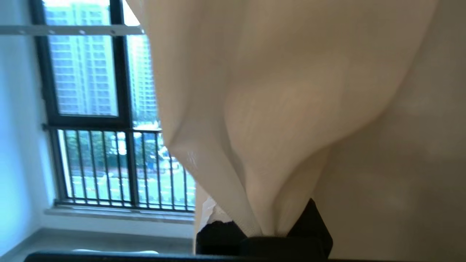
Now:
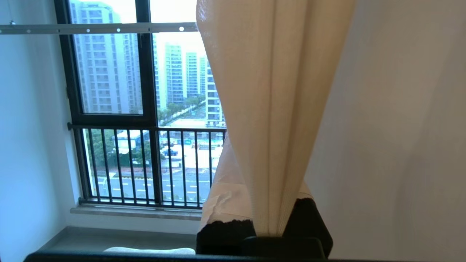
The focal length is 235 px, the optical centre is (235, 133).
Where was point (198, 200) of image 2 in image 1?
[173, 202]
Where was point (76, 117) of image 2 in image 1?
[52, 118]
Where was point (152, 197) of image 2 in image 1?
[127, 199]
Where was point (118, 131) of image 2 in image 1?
[93, 132]
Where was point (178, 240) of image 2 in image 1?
[153, 242]
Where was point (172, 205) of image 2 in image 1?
[147, 207]
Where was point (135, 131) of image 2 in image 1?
[110, 133]
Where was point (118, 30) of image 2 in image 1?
[82, 32]
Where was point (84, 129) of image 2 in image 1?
[59, 130]
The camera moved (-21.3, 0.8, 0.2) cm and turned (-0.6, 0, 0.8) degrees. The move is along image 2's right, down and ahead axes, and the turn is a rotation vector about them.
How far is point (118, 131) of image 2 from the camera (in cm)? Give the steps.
Match in image 1: (93, 132)
Lens distortion: small
Corrected for the turn = (93, 132) rotated by (0.6, 0, -0.8) degrees = (93, 132)
Disparity in x = 93 - 118 = -25 px
Pixels from centre = 93 - 235 = -142 px
Depth = (focal length × move right - pixels from centre × move ahead) / disparity = (235 × (-21.3) - (-142) × 0.2) / (-25) = (-5005.5 - (-28.4)) / (-25) = -4977.1 / (-25) = 199.1 cm
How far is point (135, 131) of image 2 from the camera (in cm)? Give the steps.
Match in image 1: (110, 133)
Lens distortion: small
Corrected for the turn = (110, 133) rotated by (0.6, 0, -0.8) degrees = (110, 132)
Disparity in x = 110 - 135 = -25 px
Pixels from centre = 110 - 235 = -125 px
Depth = (focal length × move right - pixels from centre × move ahead) / disparity = (235 × (-21.3) - (-125) × 0.2) / (-25) = (-5005.5 - (-25)) / (-25) = -4980.5 / (-25) = 199.2 cm
